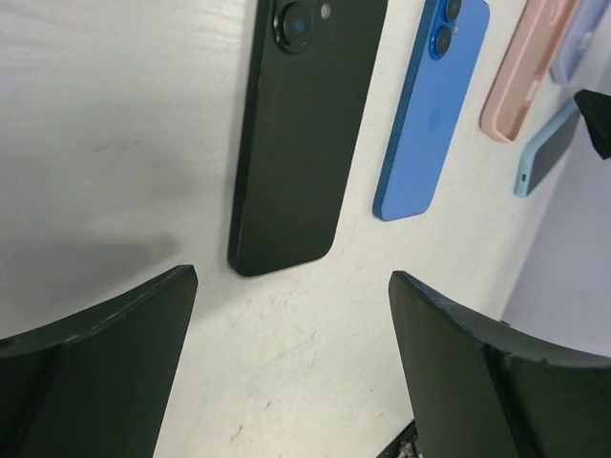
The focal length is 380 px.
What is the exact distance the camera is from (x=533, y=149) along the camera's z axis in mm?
425

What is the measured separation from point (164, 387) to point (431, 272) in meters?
0.314

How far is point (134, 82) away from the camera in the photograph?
0.123 meters

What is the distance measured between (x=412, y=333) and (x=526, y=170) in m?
0.404

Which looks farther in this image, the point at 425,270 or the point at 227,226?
the point at 425,270

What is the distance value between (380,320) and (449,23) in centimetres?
23.6

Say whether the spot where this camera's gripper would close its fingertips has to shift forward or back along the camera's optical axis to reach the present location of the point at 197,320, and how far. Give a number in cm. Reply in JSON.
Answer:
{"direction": "forward", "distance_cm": 3.5}

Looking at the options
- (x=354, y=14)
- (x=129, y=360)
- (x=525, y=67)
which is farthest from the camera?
(x=525, y=67)

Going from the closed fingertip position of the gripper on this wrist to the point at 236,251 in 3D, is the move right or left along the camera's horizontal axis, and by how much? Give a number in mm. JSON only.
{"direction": "left", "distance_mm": 27}

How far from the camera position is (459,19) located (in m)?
0.224

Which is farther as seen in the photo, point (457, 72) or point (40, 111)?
point (457, 72)

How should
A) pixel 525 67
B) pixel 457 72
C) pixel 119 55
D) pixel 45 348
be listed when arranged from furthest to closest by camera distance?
1. pixel 525 67
2. pixel 457 72
3. pixel 119 55
4. pixel 45 348

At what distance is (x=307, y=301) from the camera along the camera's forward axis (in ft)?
0.803

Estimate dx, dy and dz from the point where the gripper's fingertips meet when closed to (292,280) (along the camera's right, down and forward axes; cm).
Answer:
(-0.2, 1.1, 7.6)

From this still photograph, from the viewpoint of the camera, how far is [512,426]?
6.4 cm

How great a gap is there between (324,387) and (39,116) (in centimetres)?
28.0

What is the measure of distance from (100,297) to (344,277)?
0.161 metres

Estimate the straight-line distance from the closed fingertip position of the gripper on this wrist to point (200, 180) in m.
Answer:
0.054

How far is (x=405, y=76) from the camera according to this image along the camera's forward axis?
0.730 feet

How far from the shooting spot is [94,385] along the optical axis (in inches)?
3.16

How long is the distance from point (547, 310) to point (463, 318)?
2.569ft

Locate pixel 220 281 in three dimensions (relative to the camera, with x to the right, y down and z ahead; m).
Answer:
(-0.041, 0.023, 0.185)

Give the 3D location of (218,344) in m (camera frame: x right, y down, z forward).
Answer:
(-0.046, 0.060, 0.202)

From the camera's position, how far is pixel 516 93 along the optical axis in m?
0.330

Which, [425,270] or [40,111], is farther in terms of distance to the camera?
[425,270]

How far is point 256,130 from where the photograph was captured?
0.157 m

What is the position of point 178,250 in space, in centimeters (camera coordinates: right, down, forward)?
(-5.4, 0.7, 16.1)
